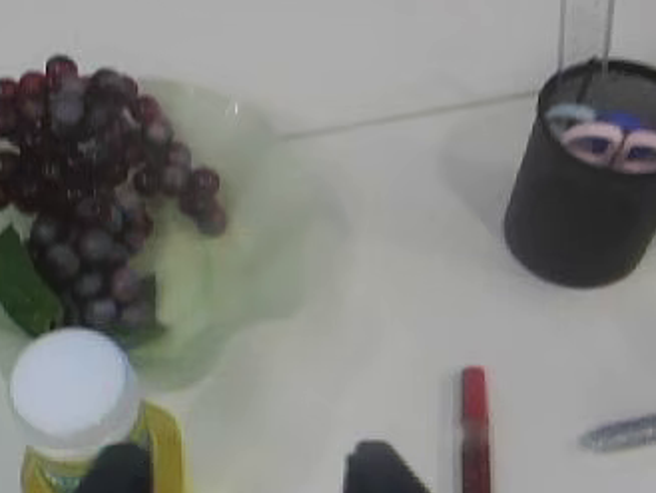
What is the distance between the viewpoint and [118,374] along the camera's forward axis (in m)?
0.303

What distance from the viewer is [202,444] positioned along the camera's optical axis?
0.507 metres

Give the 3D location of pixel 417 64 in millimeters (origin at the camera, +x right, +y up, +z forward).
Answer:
(60, 124, 679)

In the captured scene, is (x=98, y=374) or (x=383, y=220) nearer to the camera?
(x=98, y=374)

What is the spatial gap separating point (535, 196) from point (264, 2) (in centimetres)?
27.7

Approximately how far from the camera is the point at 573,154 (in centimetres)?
49.9

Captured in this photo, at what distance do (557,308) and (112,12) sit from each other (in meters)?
0.375

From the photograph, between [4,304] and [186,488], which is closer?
[186,488]

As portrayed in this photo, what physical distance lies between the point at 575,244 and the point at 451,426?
0.119 metres

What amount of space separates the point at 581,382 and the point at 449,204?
133 millimetres

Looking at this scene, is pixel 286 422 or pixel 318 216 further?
pixel 318 216

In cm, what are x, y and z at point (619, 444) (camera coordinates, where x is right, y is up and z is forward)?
(14.5, -10.0, 51.5)

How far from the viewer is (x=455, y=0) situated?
718 mm

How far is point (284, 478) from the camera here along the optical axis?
1.635ft

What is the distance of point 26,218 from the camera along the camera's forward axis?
0.529 metres

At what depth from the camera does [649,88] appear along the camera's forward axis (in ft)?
1.780

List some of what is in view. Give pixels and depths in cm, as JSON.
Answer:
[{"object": "bottle", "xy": [78, 398], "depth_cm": 29.8}]

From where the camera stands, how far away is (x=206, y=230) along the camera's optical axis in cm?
57.9
